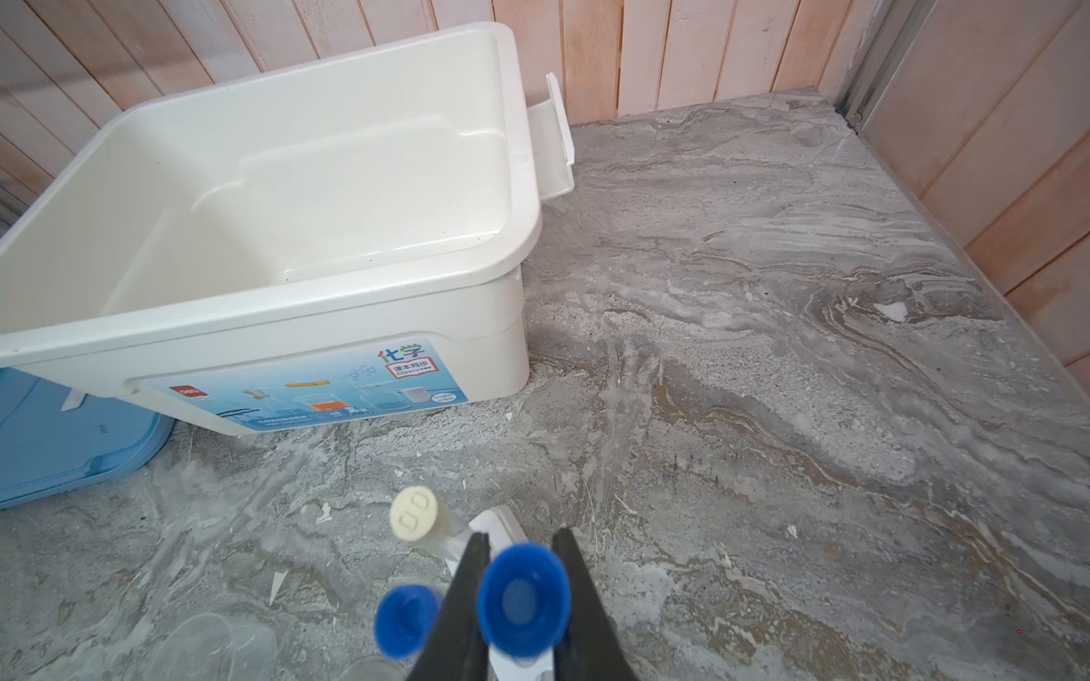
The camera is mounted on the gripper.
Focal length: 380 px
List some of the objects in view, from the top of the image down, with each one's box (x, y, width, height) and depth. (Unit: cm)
white plastic box: [0, 23, 574, 412]; 40.6 cm
blue plastic lid: [375, 585, 66, 74]; 10.9 cm

